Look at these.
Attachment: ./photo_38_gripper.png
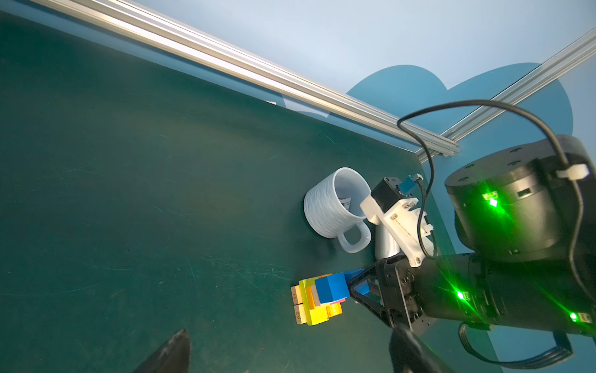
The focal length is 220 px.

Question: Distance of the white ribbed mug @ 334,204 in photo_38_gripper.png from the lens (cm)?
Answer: It's 35.3 cm away.

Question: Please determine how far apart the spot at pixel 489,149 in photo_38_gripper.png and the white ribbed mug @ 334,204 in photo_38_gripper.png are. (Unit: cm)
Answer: Estimated: 55.5 cm.

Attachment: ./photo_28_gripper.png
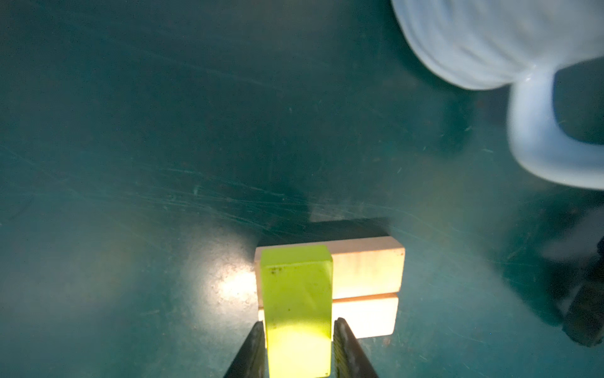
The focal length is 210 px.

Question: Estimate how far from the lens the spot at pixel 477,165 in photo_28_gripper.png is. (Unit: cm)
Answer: The spot at pixel 477,165 in photo_28_gripper.png sits about 11.2 cm away.

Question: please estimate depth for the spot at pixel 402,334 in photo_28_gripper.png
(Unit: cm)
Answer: Roughly 14.0 cm.

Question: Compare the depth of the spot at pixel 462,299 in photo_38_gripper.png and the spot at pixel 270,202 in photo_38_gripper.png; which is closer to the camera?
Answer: The spot at pixel 462,299 in photo_38_gripper.png sits closer.

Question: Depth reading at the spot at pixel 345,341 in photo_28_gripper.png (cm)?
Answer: Close to 7.8 cm.

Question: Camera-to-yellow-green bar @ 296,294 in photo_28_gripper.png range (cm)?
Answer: That's 8.3 cm.

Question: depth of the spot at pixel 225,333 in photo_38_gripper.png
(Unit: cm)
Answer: Maybe 25.9 cm.

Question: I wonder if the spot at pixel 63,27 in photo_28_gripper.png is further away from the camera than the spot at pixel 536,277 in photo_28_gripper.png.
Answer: nope

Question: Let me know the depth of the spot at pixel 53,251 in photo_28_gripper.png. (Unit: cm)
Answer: Close to 10.1 cm.

